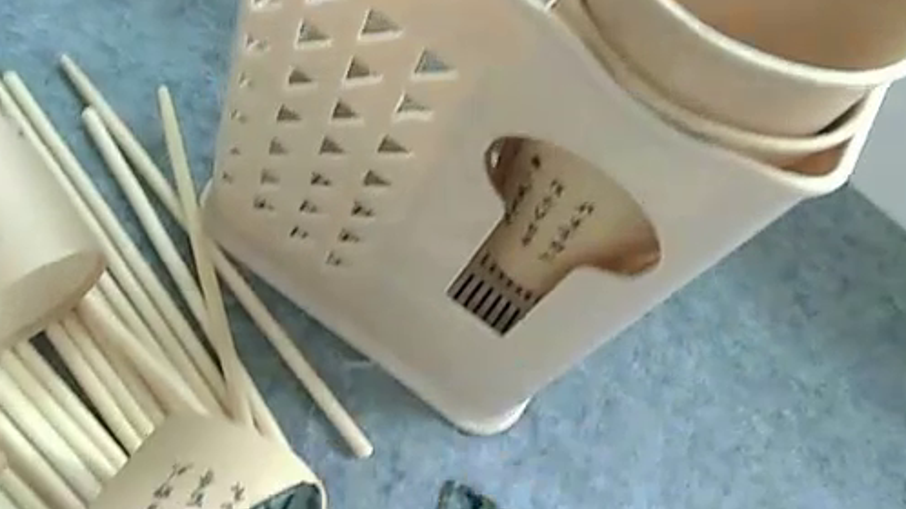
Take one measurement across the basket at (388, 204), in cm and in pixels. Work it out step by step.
Actual size ≈ 13.3 cm
Edge pixels: (240, 8), (696, 273)
Size in pixels = sqrt((696 - 240)^2 + (273 - 8)^2) = 527 px
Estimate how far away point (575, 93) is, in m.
0.173
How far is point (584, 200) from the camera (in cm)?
20.0
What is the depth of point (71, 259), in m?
0.226
